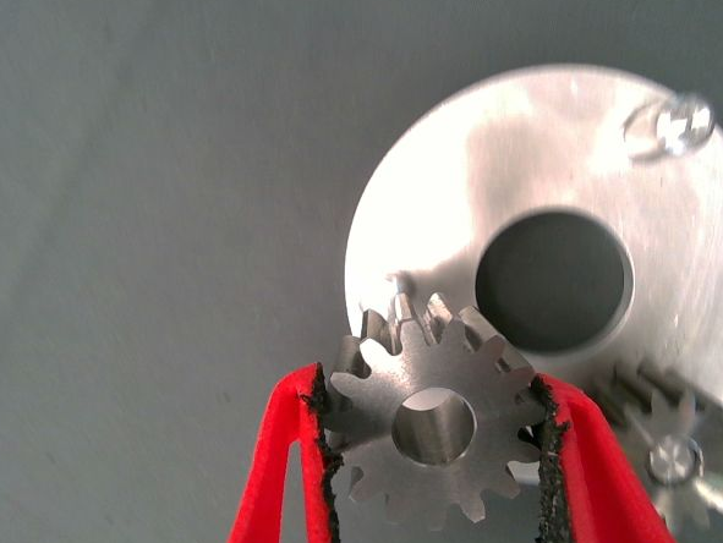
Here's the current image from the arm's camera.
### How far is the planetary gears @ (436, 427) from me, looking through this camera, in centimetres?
9.1 centimetres

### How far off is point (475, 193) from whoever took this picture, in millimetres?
148 millimetres

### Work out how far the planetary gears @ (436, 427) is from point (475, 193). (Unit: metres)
0.082 metres

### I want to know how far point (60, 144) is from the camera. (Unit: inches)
6.8 inches

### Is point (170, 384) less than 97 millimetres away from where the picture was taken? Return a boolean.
false

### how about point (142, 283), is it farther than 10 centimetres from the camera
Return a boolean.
true

